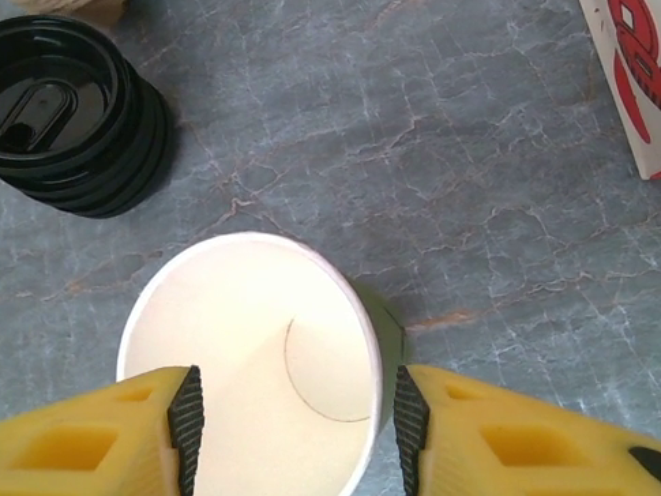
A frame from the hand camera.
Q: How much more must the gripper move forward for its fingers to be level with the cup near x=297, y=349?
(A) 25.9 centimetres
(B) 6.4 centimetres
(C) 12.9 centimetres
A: C
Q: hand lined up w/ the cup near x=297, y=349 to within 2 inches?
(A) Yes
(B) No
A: B
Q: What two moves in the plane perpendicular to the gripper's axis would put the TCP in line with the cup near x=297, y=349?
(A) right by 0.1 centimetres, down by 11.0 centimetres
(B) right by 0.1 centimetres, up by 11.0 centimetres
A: A
